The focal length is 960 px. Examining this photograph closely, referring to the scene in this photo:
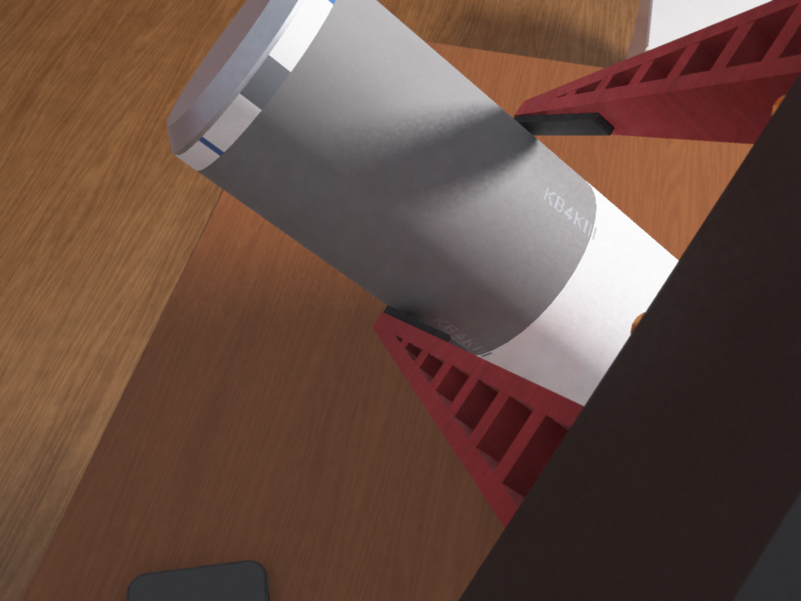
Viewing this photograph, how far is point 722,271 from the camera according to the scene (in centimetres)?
10.9

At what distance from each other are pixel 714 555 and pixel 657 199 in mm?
635

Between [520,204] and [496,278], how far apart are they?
1.7 centimetres

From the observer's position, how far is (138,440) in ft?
1.84

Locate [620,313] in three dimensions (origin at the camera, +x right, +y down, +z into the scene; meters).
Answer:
(0.050, 0.003, 0.219)

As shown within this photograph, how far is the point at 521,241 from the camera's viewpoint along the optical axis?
0.21 metres

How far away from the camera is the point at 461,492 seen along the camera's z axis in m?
0.54

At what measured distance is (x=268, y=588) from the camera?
49.8cm

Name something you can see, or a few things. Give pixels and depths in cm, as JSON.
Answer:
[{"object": "can", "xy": [417, 187], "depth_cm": 19.7}]

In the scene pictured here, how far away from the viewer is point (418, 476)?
1.801ft

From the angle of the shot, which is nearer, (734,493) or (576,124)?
(734,493)

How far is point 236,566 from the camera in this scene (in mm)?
504

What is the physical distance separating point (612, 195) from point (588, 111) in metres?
0.51

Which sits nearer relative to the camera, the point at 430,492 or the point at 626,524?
the point at 626,524

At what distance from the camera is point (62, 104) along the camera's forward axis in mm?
2090

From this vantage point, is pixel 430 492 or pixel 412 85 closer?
pixel 412 85

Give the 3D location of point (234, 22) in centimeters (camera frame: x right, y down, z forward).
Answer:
(-3.7, -6.3, 21.5)

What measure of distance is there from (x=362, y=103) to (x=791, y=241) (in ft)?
0.34
